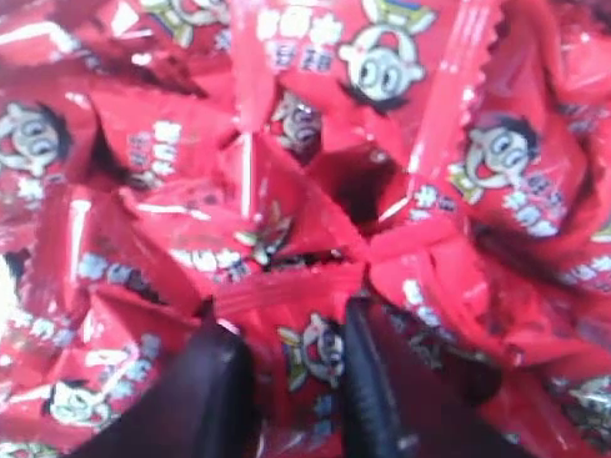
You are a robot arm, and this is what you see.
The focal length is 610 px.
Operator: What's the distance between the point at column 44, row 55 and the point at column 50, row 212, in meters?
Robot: approximately 0.029m
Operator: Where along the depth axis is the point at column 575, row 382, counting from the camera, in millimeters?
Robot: approximately 118mm
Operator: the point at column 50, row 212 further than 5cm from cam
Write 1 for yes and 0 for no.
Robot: 1
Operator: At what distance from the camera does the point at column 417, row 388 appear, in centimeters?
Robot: approximately 8.6cm
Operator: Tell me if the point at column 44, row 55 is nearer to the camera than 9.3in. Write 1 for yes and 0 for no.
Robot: 1
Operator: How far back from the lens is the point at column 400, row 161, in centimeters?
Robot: approximately 9.4cm
